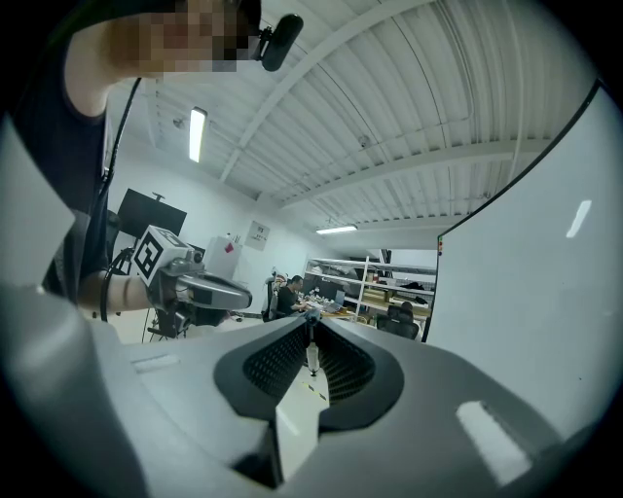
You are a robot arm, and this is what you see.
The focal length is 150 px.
> Assess if pixel [386, 239] is at a larger distance from the camera than pixel [325, 161].
A: Yes B: No
A: Yes
> Please report the distance between the lens and pixel [315, 246].
A: 8.75 m B: 17.24 m C: 33.97 m D: 4.44 m
D: 4.44 m
> Estimate how far from the lens pixel [278, 127] is.
A: 3.26 m B: 0.73 m C: 1.54 m
C: 1.54 m
> What's the length of the vector from pixel [325, 161] to pixel [280, 311]?
A: 6.63 m B: 2.32 m C: 3.92 m D: 11.19 m
B: 2.32 m
> What's the 3D distance pixel [315, 246] to pixel [278, 127]?
A: 5.25 m B: 3.30 m
B: 3.30 m
